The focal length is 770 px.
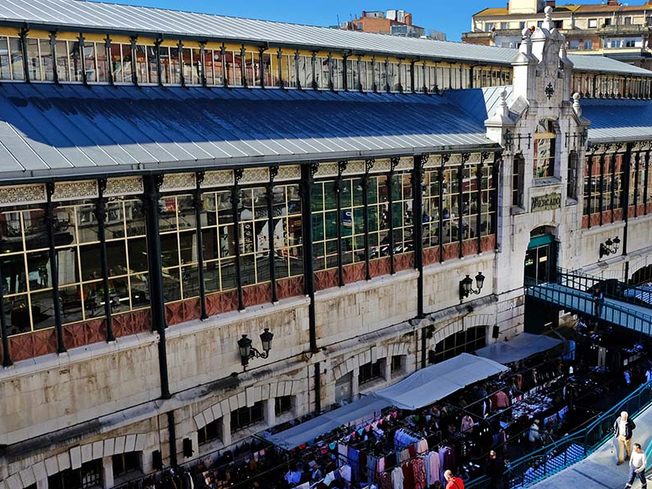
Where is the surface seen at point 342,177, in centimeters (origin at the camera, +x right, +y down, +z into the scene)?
(55, -221, 2540)

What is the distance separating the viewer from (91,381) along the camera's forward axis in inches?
796

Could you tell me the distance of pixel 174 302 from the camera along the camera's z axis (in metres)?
21.6

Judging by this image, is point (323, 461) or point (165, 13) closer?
point (323, 461)

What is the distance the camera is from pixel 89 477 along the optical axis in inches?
822

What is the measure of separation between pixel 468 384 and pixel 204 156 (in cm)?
1144

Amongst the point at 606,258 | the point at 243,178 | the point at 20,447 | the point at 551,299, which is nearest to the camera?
the point at 20,447

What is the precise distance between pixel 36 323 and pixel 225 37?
44.1ft

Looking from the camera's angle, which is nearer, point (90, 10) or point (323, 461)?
point (323, 461)

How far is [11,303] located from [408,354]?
1474 centimetres

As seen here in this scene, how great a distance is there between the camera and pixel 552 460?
21167 mm

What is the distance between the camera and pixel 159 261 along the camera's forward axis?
20892 millimetres

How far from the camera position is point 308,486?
20.3 meters

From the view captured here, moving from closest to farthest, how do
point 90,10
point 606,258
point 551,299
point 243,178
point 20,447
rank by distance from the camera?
1. point 20,447
2. point 243,178
3. point 90,10
4. point 551,299
5. point 606,258

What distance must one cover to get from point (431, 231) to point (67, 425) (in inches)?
579

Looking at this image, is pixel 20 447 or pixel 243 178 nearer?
pixel 20 447

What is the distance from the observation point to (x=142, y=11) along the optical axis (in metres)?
29.2

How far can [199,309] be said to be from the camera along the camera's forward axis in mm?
22164

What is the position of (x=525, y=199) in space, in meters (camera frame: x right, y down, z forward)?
(8.47, -1.92, 32.58)

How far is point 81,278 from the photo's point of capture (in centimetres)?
1983

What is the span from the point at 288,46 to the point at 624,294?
18.9 metres

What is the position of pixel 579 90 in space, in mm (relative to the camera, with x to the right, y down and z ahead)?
(15268, -9269, 46161)

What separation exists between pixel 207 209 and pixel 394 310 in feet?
29.1
